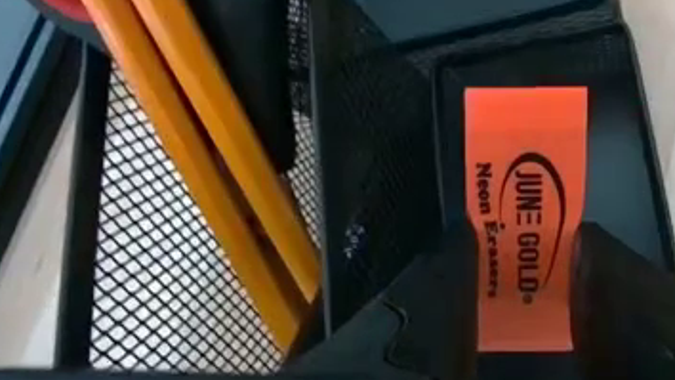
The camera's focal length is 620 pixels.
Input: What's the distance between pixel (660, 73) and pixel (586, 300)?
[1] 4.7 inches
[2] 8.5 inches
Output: 1
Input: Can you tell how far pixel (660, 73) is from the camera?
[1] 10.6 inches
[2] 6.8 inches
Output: 2
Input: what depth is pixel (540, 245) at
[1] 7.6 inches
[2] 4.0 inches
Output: 2
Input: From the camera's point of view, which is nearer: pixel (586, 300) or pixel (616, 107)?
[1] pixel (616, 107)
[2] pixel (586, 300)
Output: 2
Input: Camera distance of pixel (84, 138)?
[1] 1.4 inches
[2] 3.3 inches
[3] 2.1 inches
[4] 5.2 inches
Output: 4
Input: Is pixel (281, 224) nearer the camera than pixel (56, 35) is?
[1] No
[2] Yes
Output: 2
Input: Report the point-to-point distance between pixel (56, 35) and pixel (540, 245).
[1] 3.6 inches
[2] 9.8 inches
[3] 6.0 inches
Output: 2
